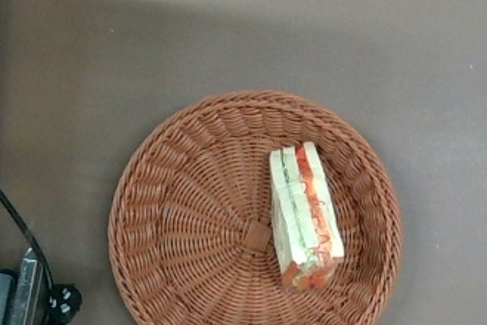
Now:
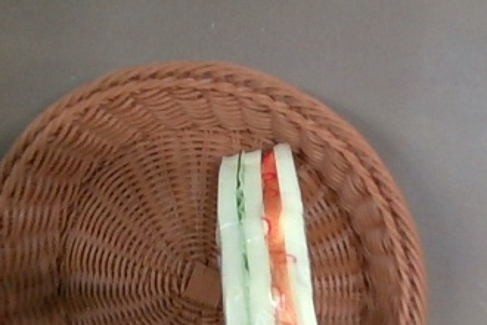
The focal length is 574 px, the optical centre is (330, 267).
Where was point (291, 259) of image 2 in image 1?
[321, 203]
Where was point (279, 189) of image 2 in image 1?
[309, 166]
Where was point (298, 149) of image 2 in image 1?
[317, 145]
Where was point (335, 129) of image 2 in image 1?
[343, 128]
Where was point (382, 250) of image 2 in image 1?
[373, 205]
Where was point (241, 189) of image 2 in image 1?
[285, 167]
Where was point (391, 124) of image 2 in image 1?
[373, 131]
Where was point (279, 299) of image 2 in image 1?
[317, 223]
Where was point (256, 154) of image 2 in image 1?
[291, 148]
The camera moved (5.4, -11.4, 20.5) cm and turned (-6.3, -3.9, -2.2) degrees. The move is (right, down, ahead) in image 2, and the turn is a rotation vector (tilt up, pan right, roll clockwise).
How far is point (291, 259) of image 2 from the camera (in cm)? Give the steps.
Same point in image 1: (321, 203)
Lens distortion: small
With the camera's turn undone = (321, 203) rotated by (6.3, 3.9, 2.2) degrees = (364, 138)
Parallax in y = 138 − 259 = -121 px
Pixels from centre = 138 − 267 = -129 px
Depth = (focal length × move down − pixels from centre × move ahead) / parallax = (574 × (-11.4) − (-129) × 20.5) / (-121) = (-6543.6 − (-2644.5)) / (-121) = -3899.1 / (-121) = 32.2 cm
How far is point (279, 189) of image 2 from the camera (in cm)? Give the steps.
Same point in image 1: (309, 166)
Lens distortion: small
With the camera's turn undone = (309, 166) rotated by (6.3, 3.9, 2.2) degrees = (353, 99)
Parallax in y = 99 − 189 = -90 px
Pixels from centre = 99 − 267 = -168 px
Depth = (focal length × move down − pixels from centre × move ahead) / parallax = (574 × (-11.4) − (-168) × 20.5) / (-90) = (-6543.6 − (-3444)) / (-90) = -3099.6 / (-90) = 34.4 cm
